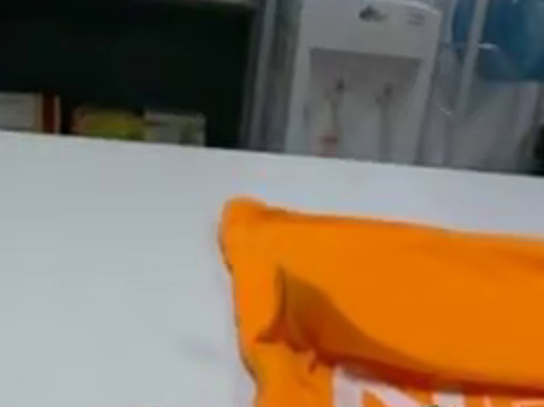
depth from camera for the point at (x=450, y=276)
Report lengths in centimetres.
The point at (x=450, y=276) sits about 44.4 cm away.

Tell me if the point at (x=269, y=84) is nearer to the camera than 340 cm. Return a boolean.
True

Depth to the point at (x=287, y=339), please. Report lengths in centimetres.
The point at (x=287, y=339) sits about 33.0 cm away.

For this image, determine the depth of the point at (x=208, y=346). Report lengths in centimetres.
33.6 cm or so.

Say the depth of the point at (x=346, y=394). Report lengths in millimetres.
308 mm or so.

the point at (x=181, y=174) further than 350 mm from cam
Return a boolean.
True

